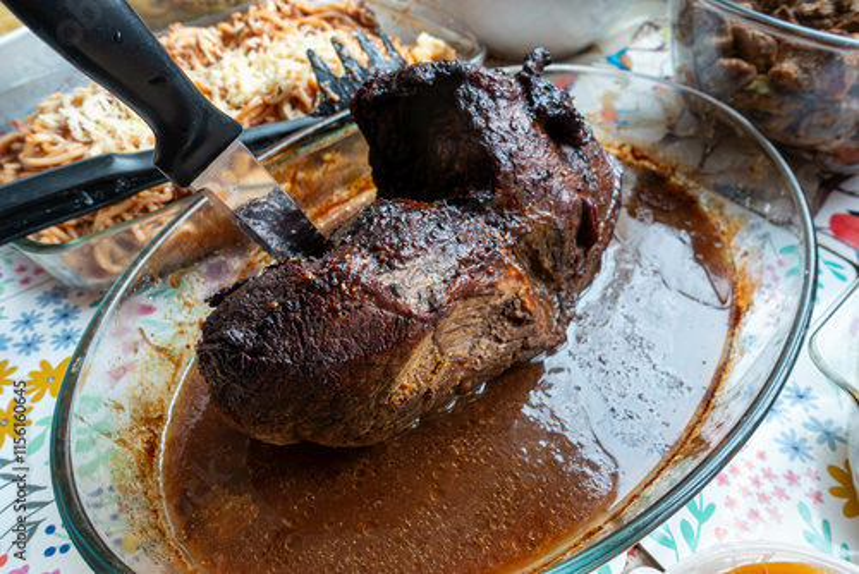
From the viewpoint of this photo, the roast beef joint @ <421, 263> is 34 cm away.
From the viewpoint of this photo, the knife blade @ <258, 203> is 35 cm away.
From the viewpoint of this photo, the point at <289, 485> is 37 cm away.
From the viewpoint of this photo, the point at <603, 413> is 39 cm away.
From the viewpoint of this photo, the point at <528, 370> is 40 cm away.
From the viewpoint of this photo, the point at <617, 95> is 52 cm away.
